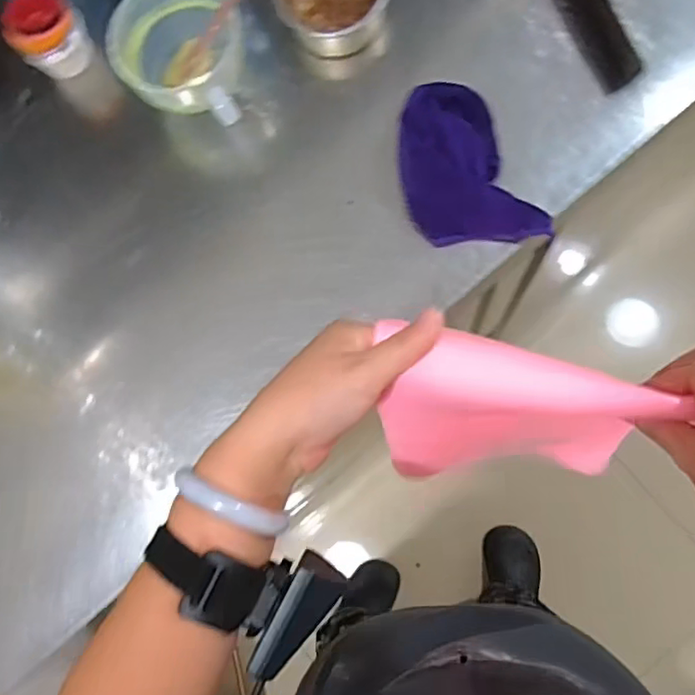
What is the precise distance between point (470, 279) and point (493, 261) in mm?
27

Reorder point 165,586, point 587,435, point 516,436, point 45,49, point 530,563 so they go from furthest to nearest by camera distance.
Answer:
point 530,563 > point 45,49 > point 587,435 > point 516,436 > point 165,586

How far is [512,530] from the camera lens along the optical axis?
50.74 inches

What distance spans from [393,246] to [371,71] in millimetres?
211

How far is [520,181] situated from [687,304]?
4.938ft

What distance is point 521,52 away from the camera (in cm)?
64.5

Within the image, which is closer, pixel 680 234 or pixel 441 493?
pixel 441 493

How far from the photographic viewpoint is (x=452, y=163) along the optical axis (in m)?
0.58

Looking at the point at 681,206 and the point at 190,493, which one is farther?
the point at 681,206

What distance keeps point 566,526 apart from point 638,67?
91.8 centimetres

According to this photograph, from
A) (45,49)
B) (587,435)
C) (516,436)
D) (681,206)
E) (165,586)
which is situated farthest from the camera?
(681,206)

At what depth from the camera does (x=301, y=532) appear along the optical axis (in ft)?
4.28

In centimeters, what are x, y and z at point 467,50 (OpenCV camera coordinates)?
(12.5, -30.5, 66.0)

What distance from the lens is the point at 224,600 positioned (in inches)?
11.53

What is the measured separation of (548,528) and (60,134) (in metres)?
1.14

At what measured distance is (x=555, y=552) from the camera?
1256mm

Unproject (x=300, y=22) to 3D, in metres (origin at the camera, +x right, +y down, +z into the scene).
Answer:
(-0.049, -0.337, 0.669)

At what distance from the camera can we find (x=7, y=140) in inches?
27.44

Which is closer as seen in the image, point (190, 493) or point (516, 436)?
point (190, 493)

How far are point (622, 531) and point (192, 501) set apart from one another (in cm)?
107.7

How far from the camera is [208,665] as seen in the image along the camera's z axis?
0.29 m

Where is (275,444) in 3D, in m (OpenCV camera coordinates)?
(-0.036, 0.050, 0.298)

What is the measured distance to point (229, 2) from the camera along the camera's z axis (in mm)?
604
